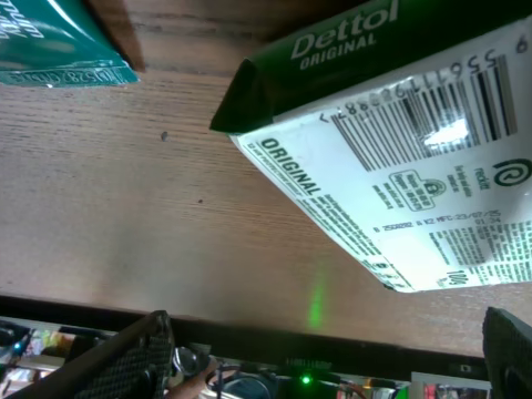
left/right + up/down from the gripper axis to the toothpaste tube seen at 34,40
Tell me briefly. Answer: Move 0.059 metres left and 0.070 metres up.
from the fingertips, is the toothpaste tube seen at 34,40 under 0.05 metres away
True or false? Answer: false
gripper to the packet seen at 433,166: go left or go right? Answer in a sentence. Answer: From the hand's current position, the packet seen at 433,166 is to the right.
